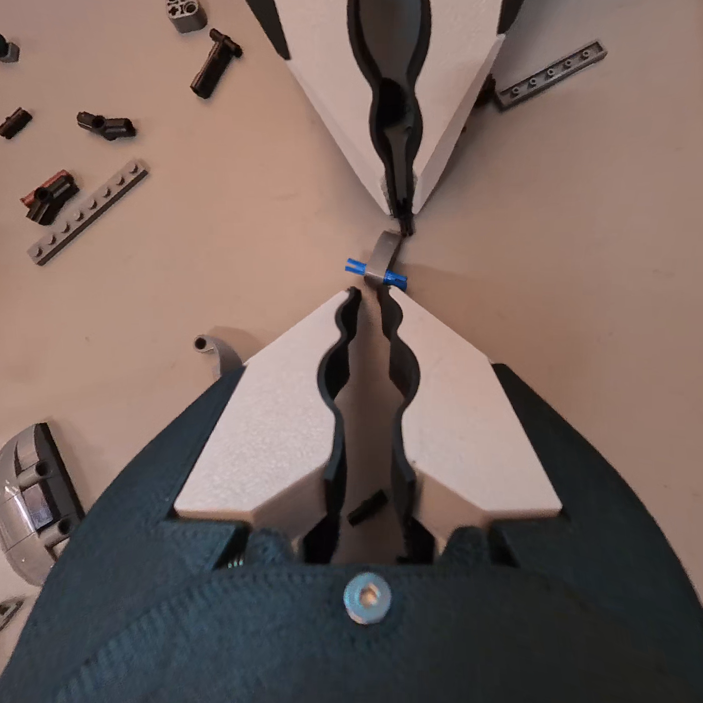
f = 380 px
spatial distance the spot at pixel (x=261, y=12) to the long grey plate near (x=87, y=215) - 12 centimeters
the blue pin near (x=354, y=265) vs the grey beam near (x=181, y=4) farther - The grey beam
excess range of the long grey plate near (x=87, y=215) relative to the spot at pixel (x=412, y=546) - 3 centimeters
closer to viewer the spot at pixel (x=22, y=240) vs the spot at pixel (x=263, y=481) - The spot at pixel (x=263, y=481)
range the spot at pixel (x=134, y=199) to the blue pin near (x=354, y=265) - 11 centimeters
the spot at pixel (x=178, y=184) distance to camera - 17 centimeters
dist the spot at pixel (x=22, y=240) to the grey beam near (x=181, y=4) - 13 centimeters
